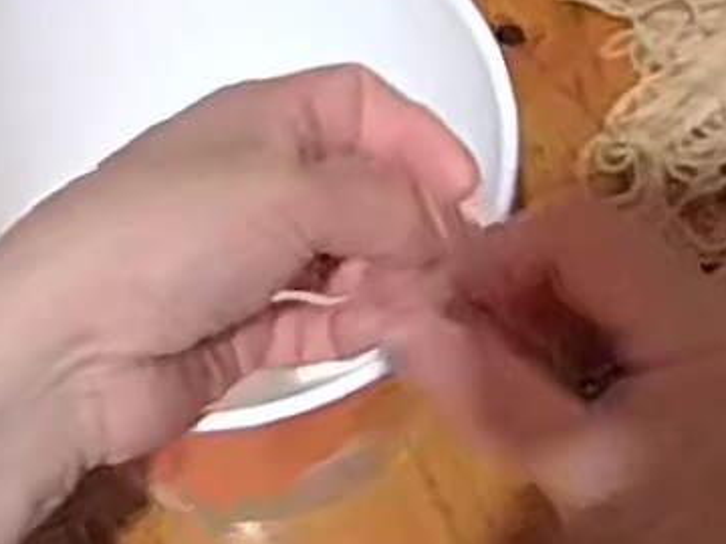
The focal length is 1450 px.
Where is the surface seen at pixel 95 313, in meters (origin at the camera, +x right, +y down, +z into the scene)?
(-0.054, 0.008, 0.290)

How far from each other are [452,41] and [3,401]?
0.165 metres

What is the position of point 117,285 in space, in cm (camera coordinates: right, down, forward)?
(-4.9, 0.3, 28.9)

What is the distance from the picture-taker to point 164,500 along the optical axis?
18.32 inches

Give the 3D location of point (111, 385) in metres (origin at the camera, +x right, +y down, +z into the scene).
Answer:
(-0.052, 0.023, 0.295)

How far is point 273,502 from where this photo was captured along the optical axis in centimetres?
46.6

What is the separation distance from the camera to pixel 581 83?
0.541 metres

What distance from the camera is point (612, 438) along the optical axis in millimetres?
478

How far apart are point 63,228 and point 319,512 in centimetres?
19.7

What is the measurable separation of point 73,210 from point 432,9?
13.6 centimetres

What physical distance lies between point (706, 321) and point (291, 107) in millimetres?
206

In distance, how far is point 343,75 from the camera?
1.188 ft

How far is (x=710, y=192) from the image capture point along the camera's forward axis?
50.8 centimetres

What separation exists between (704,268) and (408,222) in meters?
0.195

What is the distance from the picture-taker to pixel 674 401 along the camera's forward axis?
1.583 ft

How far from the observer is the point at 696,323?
0.488 m

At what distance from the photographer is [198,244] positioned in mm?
296
